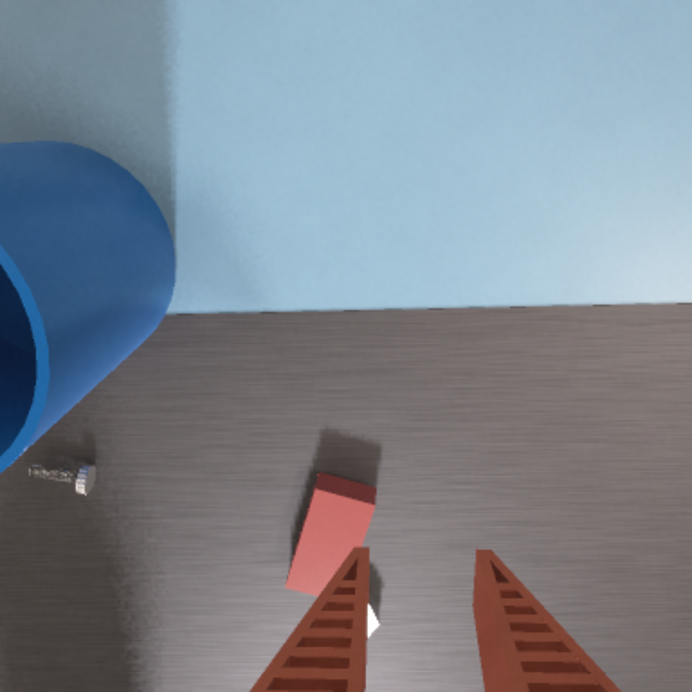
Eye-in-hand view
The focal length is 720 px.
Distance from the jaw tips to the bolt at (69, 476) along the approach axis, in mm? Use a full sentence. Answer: The approach-axis offset between the TCP and the bolt at (69, 476) is 120 millimeters.
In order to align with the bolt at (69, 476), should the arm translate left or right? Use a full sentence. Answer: To bring the tool in line with the bolt at (69, 476), nudge it left.
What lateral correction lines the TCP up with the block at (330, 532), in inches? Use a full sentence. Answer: Relative to the jaws, the side-to-side position of the block at (330, 532) is 1.2 inches left.
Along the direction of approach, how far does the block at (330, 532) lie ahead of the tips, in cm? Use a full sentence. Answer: Measured along the approach axis, the fingertips are short of the block at (330, 532) by 11.3 centimeters.
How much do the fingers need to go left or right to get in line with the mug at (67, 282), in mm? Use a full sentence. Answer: For the fingers to line up with the mug at (67, 282), the hand should shift 91 millimeters left.
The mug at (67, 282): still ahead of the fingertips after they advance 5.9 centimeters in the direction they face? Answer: no
